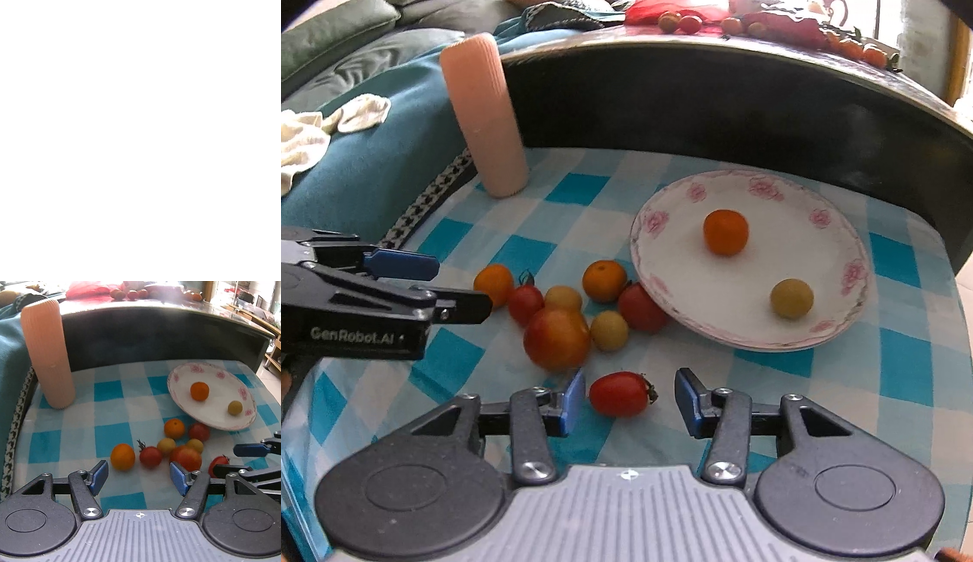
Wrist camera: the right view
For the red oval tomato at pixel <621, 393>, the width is 1.2 inches.
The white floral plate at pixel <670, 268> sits 9.2 inches from the camera.
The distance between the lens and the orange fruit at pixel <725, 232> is 8.8 inches.
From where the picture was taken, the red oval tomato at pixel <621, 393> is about 5.7 inches away.
